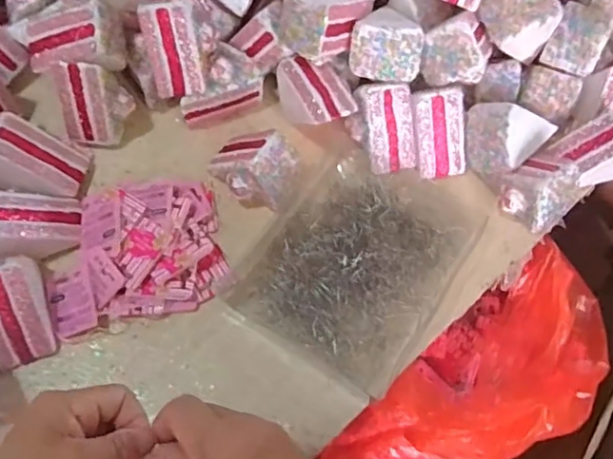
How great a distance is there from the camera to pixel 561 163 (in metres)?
0.56

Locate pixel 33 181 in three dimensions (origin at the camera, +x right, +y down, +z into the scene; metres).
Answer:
(-0.265, -0.046, 0.558)

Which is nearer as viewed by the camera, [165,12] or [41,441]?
[41,441]

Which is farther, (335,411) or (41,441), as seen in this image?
(335,411)

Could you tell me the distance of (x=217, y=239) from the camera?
22.40 inches

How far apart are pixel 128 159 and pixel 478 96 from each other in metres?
0.38

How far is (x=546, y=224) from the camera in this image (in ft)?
1.90

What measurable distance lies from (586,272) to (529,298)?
0.94 meters

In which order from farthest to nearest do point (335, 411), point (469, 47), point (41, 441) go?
point (469, 47) → point (335, 411) → point (41, 441)

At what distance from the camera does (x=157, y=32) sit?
1.798 feet

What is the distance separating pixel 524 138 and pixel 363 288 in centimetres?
22.9

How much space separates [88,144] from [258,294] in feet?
0.79

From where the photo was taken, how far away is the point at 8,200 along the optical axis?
1.704 ft

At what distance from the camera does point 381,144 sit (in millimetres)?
595

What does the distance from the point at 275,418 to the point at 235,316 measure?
0.320 feet

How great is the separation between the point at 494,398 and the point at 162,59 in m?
0.49

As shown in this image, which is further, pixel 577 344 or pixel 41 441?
pixel 577 344

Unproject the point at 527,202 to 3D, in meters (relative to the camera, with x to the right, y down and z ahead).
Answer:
(0.221, -0.027, 0.566)

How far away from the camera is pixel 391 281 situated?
1.807 feet

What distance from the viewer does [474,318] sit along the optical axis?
2.368ft

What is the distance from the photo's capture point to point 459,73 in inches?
22.26

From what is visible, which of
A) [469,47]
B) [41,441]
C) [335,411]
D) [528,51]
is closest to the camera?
[41,441]

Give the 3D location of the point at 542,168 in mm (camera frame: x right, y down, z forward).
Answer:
(234, -61, 563)
